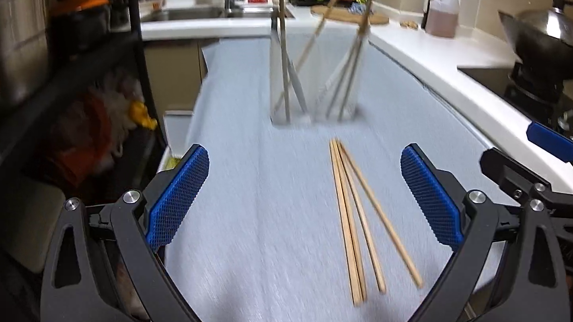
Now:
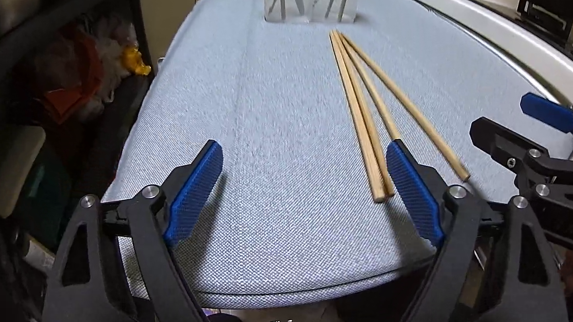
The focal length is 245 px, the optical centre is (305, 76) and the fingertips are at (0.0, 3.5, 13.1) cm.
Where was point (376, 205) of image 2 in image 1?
[356, 308]
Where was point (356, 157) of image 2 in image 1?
[344, 277]
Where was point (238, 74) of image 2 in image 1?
[255, 202]
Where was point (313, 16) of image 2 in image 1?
[315, 115]
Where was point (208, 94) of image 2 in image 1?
[231, 222]
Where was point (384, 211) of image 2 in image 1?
[360, 311]
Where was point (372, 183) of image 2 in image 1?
[353, 295]
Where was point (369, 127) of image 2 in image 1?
[356, 254]
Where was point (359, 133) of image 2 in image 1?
[349, 260]
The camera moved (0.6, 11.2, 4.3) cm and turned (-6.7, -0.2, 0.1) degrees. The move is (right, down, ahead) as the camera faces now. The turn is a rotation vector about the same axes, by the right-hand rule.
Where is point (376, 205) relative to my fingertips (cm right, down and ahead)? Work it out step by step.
Same point in image 1: (356, 308)
Lens distortion: too large to triangulate
Estimated depth: about 11.4 cm
Right of the camera: about 3.8 cm
Down from the camera: about 6.9 cm
Offset = (right, down, depth) - fingertips = (3.8, 6.9, 11.4) - (0.0, 3.5, 13.1) = (3.8, 3.4, -1.7) cm
If I closed now, would that point be between the fingertips? no
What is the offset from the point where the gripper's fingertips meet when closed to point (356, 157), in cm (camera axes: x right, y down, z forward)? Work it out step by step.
Same point in image 1: (344, 277)
Lens distortion: too large to triangulate
Estimated depth: about 14.4 cm
Right of the camera: about 3.1 cm
Down from the camera: about 5.0 cm
Offset = (right, down, depth) - fingertips = (3.1, 5.0, 14.4) - (0.0, 3.5, 13.1) = (3.1, 1.5, 1.3) cm
If I closed now, would that point be between the fingertips? no
